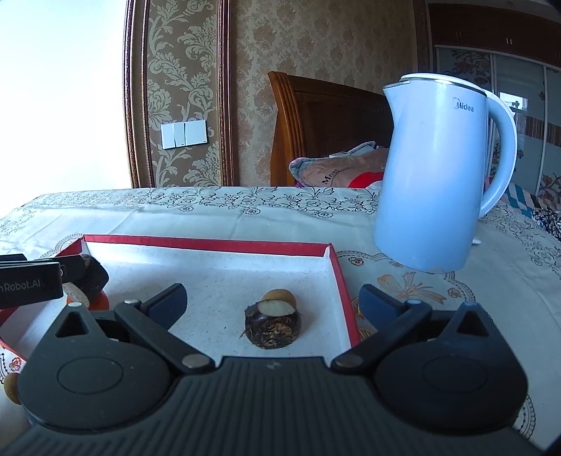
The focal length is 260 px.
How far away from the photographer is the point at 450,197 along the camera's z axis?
248 mm

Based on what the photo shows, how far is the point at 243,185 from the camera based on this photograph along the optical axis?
1.189 metres

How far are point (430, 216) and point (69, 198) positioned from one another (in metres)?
0.776

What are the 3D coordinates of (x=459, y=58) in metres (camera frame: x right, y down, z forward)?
(2.402, -2.105, 2.210)

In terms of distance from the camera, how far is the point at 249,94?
3.450 feet

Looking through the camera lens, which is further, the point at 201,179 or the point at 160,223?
the point at 201,179

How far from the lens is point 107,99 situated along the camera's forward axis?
2.222 feet

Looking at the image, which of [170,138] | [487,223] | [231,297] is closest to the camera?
[231,297]

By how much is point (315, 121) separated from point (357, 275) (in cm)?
107.6

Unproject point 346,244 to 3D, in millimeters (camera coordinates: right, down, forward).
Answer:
(98, 31, 339)

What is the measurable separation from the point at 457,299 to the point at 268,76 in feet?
3.811

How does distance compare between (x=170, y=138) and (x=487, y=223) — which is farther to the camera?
(x=170, y=138)

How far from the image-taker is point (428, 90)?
22.5cm

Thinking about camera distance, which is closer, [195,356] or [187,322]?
[195,356]

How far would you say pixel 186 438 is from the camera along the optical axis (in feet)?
0.104

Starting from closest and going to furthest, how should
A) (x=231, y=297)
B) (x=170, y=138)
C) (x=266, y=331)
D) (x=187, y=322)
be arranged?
(x=266, y=331) < (x=187, y=322) < (x=231, y=297) < (x=170, y=138)

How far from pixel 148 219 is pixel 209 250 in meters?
0.199

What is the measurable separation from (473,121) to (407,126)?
0.083 m

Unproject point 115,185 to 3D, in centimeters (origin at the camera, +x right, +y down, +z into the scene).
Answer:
(-55.3, -12.7, 79.9)

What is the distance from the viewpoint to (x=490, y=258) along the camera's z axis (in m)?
0.285

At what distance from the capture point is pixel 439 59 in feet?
8.022

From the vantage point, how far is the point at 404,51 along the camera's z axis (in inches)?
70.98

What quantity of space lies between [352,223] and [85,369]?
0.398m
